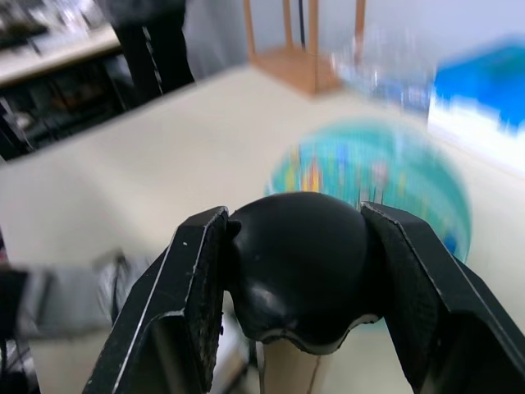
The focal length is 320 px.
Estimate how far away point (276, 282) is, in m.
0.072
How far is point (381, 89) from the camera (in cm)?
62.6
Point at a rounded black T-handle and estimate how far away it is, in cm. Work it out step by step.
Pixel: (305, 272)
Edge pixels: (226, 274), (382, 274)
Apparent size = 382 - 226 = 156 px
Physical size ~ 3.8 cm
Depth = focal length * physical size / apparent size = 320 * 3.8 / 156 = 7.8 cm
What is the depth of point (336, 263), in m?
0.074
